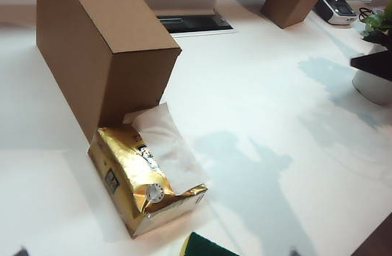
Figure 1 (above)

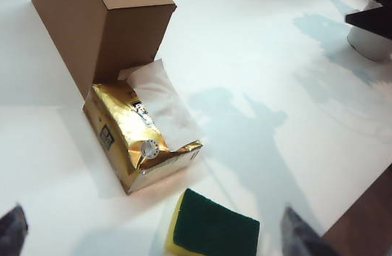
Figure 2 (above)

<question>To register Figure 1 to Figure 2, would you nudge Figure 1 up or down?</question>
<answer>Up.</answer>
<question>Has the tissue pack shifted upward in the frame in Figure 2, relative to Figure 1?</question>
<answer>Yes.</answer>
